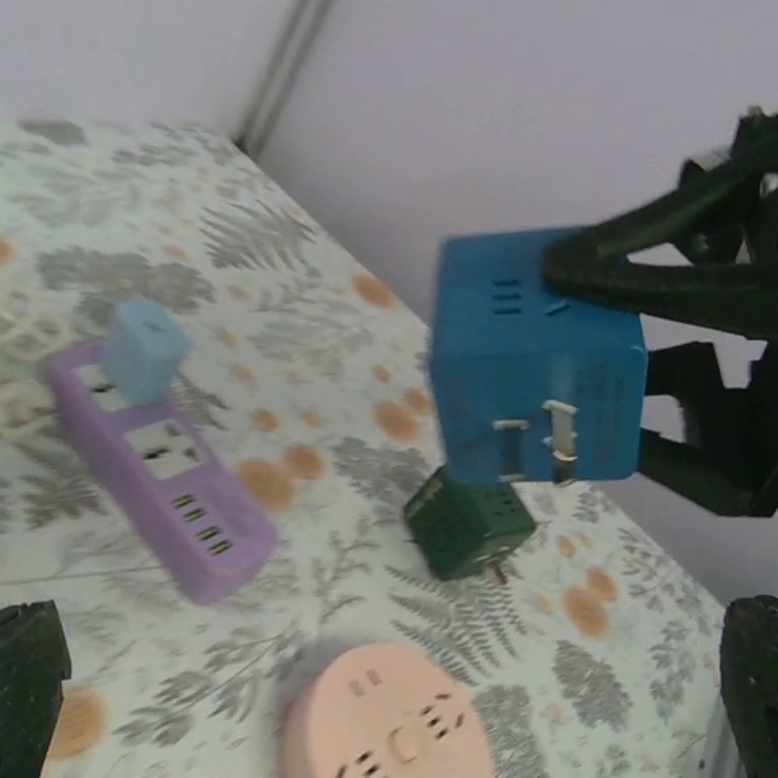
To head to the purple power strip located at [196, 517], should the cube located at [145, 344] move down or up in the image?
down

Quick check: is the hand left or right of the cube located at [145, 344] in the frame?
right

Is rightward gripper motion going to take it toward the purple power strip located at [196, 517]? Return a boolean.
False

